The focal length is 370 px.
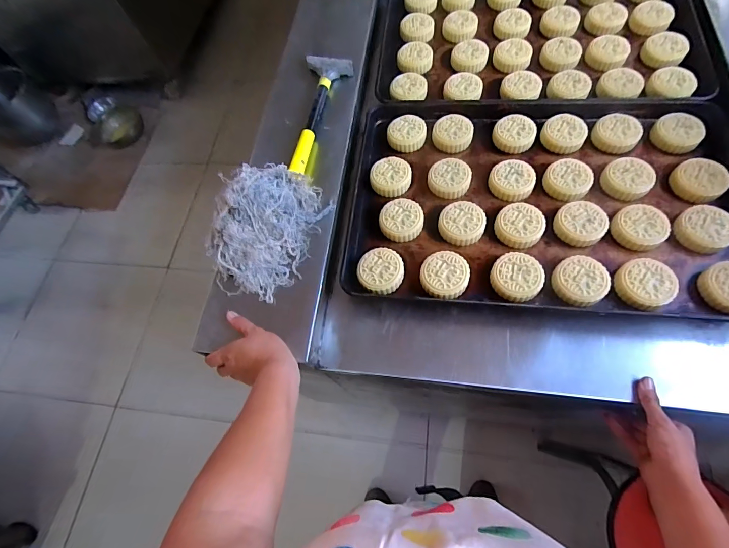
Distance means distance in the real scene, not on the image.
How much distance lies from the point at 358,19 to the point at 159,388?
1.58 metres

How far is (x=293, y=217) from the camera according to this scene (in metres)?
0.58

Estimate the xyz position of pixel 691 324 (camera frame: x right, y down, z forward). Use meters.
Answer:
(0.465, 0.071, 0.513)

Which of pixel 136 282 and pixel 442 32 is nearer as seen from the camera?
pixel 442 32

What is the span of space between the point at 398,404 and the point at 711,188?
1.02m

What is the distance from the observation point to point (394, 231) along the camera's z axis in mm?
590

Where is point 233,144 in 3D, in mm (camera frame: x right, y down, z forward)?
(-697, -688, 1966)

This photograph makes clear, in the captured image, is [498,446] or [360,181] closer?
[360,181]

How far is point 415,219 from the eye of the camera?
59.1 centimetres

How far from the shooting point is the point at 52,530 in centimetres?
129.2

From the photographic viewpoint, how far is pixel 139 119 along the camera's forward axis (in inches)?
83.02

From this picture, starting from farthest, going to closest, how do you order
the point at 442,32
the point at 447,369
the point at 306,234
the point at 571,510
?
the point at 571,510 → the point at 442,32 → the point at 306,234 → the point at 447,369

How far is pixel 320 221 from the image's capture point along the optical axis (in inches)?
23.57

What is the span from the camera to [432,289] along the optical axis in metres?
0.54

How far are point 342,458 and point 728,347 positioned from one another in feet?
3.44

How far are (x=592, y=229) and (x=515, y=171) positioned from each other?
0.15 m

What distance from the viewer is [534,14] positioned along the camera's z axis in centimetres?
78.0

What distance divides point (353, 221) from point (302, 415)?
0.80 metres

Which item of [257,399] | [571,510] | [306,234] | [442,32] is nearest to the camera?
[257,399]

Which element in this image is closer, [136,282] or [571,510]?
[571,510]

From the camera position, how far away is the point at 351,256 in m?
0.59

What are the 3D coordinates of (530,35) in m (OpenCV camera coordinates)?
(0.347, -0.498, 0.766)

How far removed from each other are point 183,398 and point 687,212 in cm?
184.0
